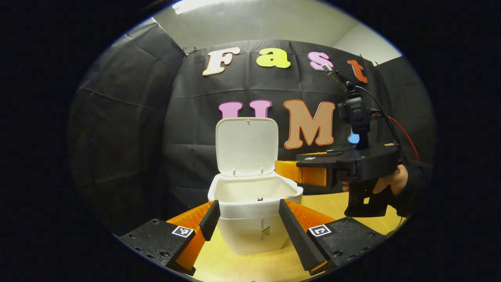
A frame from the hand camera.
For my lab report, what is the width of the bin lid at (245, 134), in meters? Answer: Approximately 0.187 meters.
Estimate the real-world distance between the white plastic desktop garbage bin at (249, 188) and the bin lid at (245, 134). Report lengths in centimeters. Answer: About 19.6 centimeters, straight-line.
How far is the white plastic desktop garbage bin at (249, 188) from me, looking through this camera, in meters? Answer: It's roughly 0.375 meters from the lens.
